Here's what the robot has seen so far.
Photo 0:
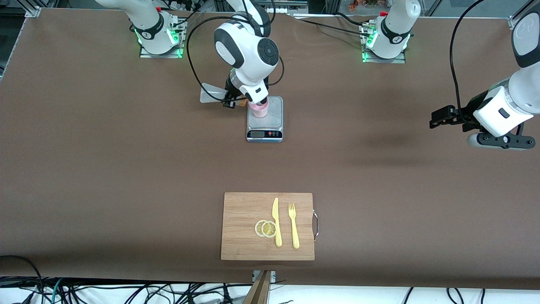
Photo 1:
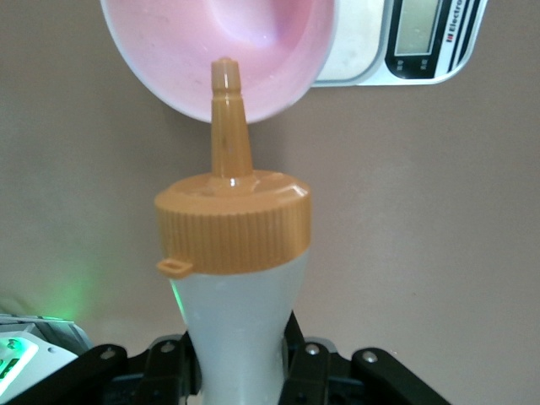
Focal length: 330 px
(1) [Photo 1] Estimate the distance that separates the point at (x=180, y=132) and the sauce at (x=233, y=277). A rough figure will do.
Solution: 20 cm
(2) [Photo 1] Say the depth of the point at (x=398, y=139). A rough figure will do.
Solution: 25 cm
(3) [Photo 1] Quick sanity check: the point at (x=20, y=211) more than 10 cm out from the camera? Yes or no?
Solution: yes
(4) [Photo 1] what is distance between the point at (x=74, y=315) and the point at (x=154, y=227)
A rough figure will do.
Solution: 23 cm
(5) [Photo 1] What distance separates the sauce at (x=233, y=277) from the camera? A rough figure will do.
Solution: 10 cm
